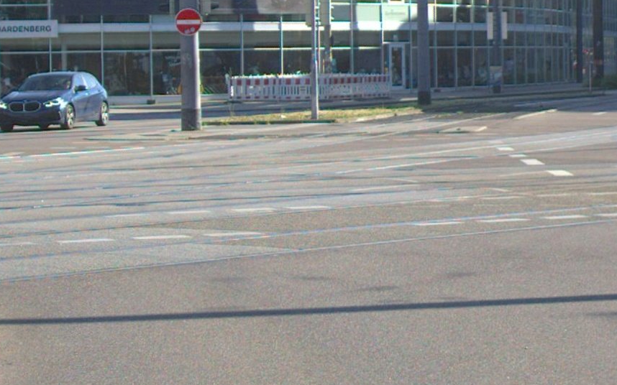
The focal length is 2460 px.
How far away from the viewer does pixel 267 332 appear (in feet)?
48.1

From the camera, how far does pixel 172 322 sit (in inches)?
593

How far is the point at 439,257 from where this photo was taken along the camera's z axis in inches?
765

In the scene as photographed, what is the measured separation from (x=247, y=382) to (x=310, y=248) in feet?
25.3

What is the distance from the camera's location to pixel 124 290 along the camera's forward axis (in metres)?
16.9

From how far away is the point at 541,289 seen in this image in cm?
1723

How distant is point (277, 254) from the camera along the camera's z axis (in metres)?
19.7

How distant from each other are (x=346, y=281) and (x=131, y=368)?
5.04m

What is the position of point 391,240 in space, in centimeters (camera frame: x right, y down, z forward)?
(70, 41, 2101)

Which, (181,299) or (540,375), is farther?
(181,299)

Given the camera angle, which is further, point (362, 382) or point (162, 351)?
point (162, 351)

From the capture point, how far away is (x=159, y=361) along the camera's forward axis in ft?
43.1

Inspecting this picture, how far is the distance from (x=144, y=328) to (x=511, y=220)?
9019 mm

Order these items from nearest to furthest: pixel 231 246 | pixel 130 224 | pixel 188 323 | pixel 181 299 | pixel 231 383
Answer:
pixel 231 383 < pixel 188 323 < pixel 181 299 < pixel 231 246 < pixel 130 224

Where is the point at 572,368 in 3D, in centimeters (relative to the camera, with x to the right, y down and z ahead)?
(140, 93, 1313)

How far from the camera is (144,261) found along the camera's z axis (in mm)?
19172

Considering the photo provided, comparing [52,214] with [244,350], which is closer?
[244,350]

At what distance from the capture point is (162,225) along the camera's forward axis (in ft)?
78.1

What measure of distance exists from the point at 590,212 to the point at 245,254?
5643 millimetres

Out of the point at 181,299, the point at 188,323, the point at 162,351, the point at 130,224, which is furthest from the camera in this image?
the point at 130,224

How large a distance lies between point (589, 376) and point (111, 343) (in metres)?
2.81

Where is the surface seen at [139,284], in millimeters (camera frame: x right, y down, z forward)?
(-1189, 642, 17377)

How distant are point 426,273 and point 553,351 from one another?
14.7 ft
